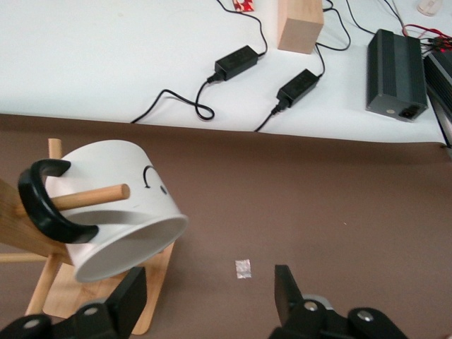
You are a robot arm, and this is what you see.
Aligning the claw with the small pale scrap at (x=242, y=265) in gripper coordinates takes 34 millimetres right and 122 millimetres down.
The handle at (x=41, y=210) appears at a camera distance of 154 millimetres.
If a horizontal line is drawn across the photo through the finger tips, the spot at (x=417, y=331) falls below it.
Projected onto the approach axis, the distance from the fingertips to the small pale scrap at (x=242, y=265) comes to 294 millimetres.
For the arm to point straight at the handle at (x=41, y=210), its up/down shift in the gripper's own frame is 42 millimetres up.
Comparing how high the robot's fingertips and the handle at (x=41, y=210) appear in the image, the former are lower.
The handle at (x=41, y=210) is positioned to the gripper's left.
